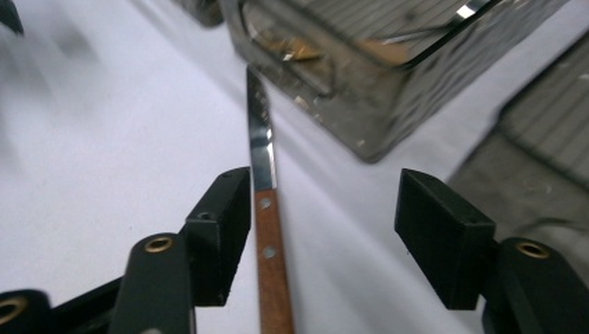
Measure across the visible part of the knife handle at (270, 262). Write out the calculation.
Actual size ≈ 1.3 cm
Edges: (259, 263), (284, 261)
Size in the image = sqrt((284 - 259)^2 + (263 - 261)^2) = 25 px
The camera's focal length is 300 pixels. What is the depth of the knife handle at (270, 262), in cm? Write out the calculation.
Depth = focal length * actual size / size in the image = 300 * 1.3 / 25 = 15.6 cm
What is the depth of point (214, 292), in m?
0.07
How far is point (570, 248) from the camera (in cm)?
10.5
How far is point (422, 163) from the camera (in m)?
0.18
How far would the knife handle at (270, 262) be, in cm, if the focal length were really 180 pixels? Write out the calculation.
Depth = focal length * actual size / size in the image = 180 * 1.3 / 25 = 9.4 cm
